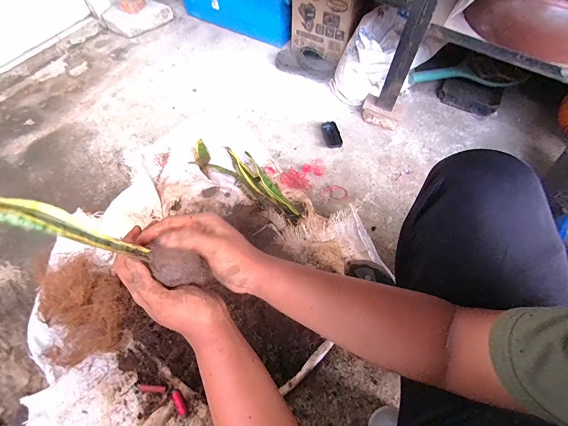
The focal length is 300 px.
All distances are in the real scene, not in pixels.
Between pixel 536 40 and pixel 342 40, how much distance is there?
22.57 inches

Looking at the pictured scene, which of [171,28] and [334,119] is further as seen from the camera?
[171,28]

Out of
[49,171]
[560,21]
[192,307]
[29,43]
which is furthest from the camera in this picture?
[29,43]

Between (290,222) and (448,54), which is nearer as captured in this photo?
(290,222)

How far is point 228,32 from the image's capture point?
1310 mm

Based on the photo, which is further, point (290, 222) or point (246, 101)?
point (246, 101)

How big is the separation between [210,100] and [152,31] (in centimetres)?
52.1

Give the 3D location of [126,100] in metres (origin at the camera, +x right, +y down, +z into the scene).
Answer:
(-0.585, -0.418, 1.124)

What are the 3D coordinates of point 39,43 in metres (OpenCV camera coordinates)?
(-0.965, -0.670, 1.190)

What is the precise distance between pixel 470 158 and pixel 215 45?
122.7cm

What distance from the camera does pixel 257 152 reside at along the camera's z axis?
0.981 metres

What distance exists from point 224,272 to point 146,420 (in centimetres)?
54.1

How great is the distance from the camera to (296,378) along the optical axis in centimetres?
67.4

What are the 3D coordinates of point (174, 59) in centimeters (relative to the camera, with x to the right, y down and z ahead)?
(-44.9, -62.9, 123.9)

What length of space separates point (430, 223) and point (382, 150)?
0.635 meters

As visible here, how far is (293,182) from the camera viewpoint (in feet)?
3.029

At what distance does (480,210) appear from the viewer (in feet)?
1.198

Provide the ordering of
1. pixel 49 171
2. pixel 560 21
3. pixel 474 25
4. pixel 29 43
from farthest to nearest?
pixel 29 43 > pixel 49 171 > pixel 474 25 > pixel 560 21

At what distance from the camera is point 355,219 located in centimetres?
81.3

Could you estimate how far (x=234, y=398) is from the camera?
12.17 inches

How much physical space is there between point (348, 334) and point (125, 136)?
1.009 m

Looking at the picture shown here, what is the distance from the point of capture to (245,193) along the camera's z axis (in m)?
0.905

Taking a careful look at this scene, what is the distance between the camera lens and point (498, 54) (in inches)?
29.11
